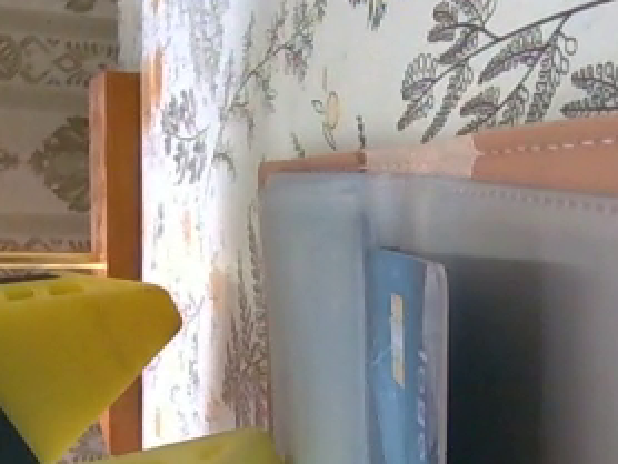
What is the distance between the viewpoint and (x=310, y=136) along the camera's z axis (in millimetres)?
194

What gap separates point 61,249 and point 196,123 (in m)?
0.38

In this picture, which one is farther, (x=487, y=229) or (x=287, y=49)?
(x=287, y=49)

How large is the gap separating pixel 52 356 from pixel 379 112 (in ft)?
0.47

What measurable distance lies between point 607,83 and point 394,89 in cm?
6.0

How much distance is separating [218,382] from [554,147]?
21.4cm

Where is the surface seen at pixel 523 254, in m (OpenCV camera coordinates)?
(0.024, 0.002, 0.098)

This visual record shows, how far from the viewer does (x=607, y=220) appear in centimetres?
8.3

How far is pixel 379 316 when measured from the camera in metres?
0.14

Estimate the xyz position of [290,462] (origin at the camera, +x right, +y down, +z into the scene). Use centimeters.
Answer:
(-0.4, 4.8, 17.8)

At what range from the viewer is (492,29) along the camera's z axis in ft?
0.38

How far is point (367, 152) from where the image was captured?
157mm

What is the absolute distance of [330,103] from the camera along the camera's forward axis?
0.592 ft

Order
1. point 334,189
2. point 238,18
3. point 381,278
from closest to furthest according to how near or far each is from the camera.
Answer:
point 381,278
point 334,189
point 238,18

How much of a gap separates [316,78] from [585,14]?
0.10m

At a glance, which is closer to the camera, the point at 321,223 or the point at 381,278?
the point at 381,278

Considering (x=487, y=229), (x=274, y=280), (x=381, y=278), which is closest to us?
(x=487, y=229)

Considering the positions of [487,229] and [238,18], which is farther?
[238,18]

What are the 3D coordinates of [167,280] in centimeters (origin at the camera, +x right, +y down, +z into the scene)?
(-6.2, 2.3, 40.1)

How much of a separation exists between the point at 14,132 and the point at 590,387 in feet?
2.08

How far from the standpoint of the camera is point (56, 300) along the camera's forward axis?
0.26 m

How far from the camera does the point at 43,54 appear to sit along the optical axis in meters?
0.67

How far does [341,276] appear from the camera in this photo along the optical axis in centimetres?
15.7
